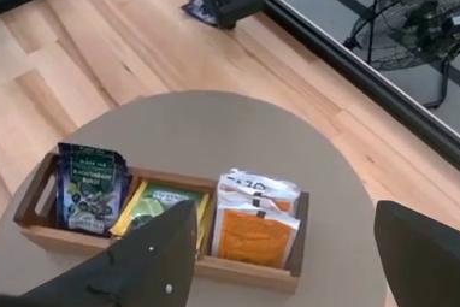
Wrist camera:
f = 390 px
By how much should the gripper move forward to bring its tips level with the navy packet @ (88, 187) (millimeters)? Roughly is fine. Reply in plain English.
The gripper's remaining advance to be level with the navy packet @ (88, 187) is 225 mm.
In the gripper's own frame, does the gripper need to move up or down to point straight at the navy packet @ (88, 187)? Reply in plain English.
For pointing at the navy packet @ (88, 187), the required vertical shift in the gripper's frame is down.
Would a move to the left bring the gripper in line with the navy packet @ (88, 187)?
Yes.
